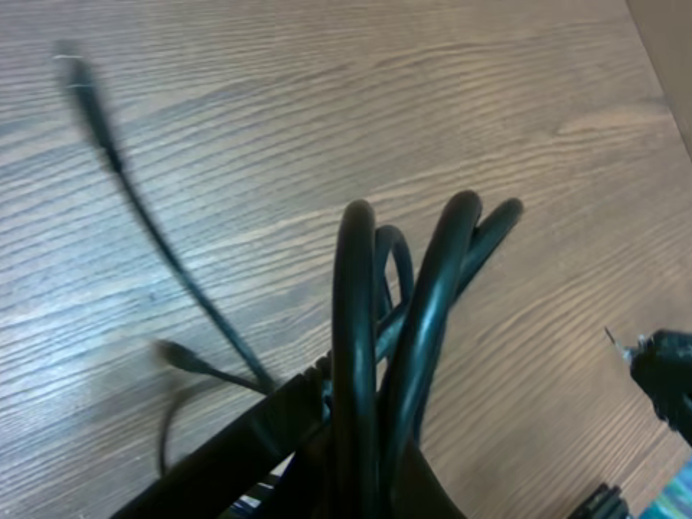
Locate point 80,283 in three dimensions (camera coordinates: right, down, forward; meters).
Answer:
(-0.176, 0.016, 0.318)

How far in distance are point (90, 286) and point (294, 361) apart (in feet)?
0.499

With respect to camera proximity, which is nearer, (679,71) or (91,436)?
(91,436)

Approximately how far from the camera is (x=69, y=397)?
30.4 cm

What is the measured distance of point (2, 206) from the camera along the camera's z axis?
1.012ft

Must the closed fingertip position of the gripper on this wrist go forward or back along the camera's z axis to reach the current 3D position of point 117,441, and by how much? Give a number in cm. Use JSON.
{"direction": "forward", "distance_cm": 21.5}

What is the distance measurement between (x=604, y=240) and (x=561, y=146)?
0.404 ft

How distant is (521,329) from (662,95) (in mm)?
458

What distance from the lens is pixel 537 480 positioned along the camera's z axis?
0.440m

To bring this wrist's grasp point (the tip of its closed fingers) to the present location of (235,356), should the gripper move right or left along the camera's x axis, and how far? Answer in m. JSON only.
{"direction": "left", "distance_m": 0.085}

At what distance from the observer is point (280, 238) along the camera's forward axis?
380 millimetres

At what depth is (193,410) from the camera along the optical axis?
332mm

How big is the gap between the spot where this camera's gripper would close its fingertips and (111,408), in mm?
275

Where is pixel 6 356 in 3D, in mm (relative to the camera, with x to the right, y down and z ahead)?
(-208, 60, 295)

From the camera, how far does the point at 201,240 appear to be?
35.5 centimetres

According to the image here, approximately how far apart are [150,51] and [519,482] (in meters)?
0.489

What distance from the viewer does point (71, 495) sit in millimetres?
296

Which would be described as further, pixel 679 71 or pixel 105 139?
pixel 679 71

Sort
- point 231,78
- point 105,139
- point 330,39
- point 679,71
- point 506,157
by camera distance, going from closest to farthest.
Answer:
point 105,139
point 231,78
point 330,39
point 506,157
point 679,71

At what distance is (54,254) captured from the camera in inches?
12.41

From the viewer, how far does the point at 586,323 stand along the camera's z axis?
50.4 centimetres

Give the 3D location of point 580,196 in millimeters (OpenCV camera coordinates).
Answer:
(276, -74, 538)

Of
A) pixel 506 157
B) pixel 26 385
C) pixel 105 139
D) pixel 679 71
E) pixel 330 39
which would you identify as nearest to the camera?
pixel 26 385

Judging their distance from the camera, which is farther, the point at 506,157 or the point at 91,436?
the point at 506,157

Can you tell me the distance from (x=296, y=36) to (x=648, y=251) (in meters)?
0.491

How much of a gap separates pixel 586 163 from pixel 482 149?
0.162m

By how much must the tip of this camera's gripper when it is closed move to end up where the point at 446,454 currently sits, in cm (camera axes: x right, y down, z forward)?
(8.4, 13.7, 31.0)
